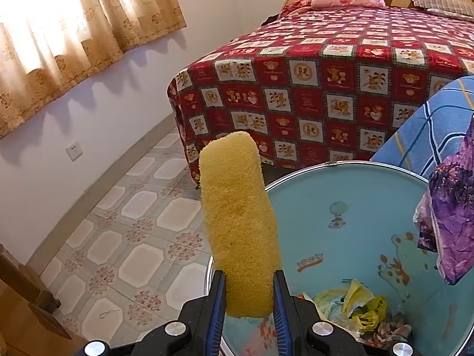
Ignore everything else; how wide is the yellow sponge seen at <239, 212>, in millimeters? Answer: Approx. 32 mm
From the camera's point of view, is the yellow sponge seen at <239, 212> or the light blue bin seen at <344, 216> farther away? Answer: The light blue bin
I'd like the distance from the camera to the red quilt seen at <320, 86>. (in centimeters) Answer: Approx. 67 cm
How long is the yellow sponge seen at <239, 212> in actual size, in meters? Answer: Approx. 0.09 m
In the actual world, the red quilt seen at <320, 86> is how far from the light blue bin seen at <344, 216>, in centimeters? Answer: Approx. 53 cm
